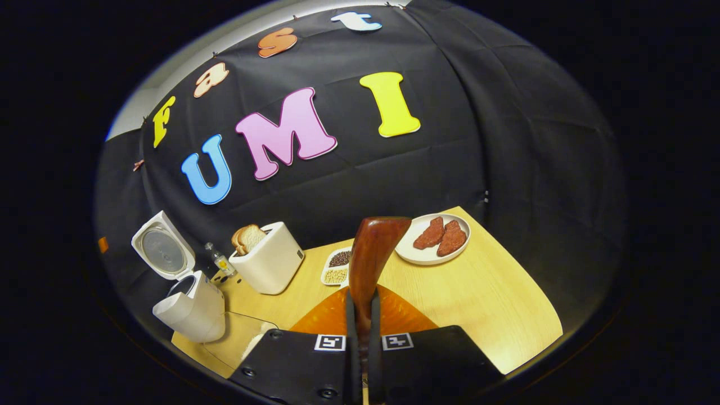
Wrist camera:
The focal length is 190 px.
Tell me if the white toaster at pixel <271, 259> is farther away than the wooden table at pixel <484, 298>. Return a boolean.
True
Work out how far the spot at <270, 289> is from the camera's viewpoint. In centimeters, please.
Depth: 40.8 cm.
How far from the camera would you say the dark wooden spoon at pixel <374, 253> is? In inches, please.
It's roughly 3.8 in from the lens.
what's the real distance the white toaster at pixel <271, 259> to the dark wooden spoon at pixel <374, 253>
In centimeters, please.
Approximately 43.8 cm.
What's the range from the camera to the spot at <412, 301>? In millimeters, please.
I'd estimate 281 mm.
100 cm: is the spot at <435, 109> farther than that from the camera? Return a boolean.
False
